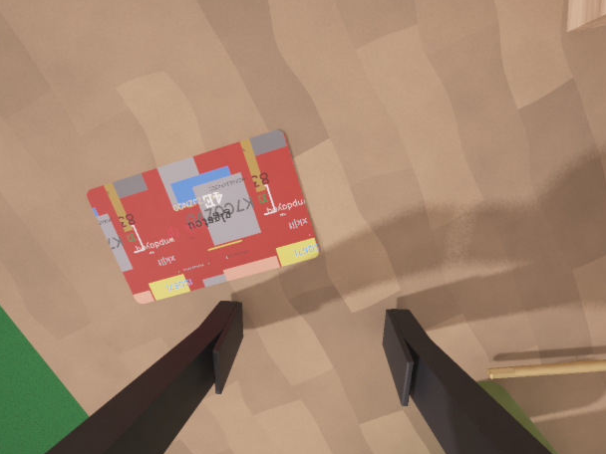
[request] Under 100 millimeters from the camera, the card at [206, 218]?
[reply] Nope.
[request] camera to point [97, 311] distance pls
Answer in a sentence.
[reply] The camera sees point [97, 311] at a depth of 136 millimeters.
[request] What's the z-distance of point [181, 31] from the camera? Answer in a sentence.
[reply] The z-distance from the camera to point [181, 31] is 106 millimeters.
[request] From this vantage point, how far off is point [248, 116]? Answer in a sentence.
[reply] Point [248, 116] is at a depth of 113 millimeters.
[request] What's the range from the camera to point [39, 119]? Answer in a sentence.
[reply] In camera coordinates, point [39, 119] has a depth of 115 millimeters.
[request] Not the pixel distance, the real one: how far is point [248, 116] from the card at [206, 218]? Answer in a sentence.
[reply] A straight line from point [248, 116] to the card at [206, 218] would be 44 millimeters long.
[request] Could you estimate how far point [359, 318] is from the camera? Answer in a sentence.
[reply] From the viewpoint of this photo, point [359, 318] is 133 millimeters away.
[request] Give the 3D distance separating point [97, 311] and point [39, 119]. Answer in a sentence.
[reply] The Euclidean distance from point [97, 311] to point [39, 119] measures 84 millimeters.
